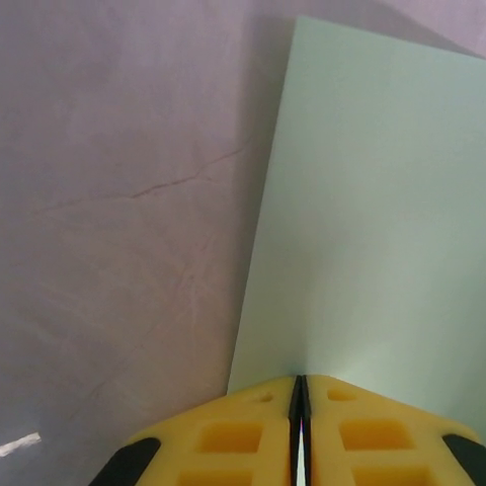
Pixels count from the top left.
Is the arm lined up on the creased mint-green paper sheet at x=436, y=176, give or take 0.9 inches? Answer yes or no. No
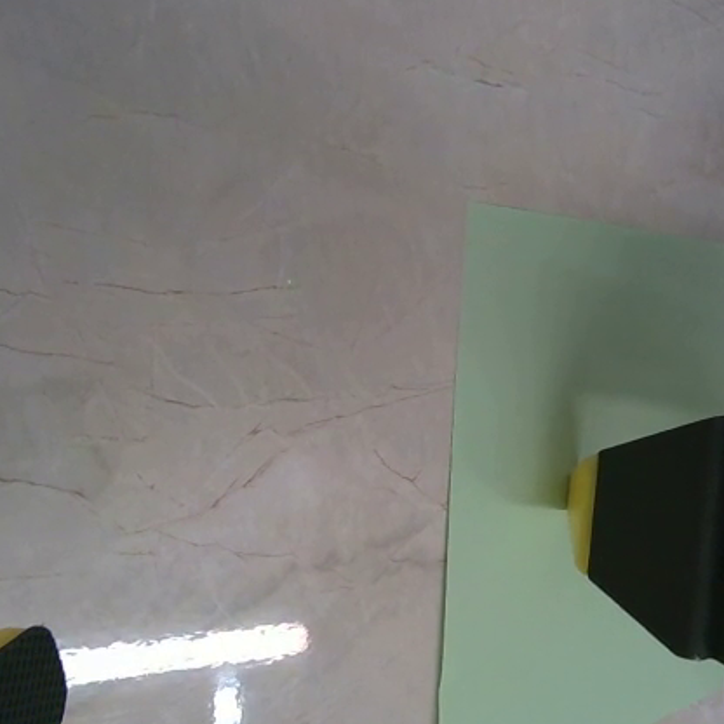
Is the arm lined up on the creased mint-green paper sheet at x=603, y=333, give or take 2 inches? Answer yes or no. No
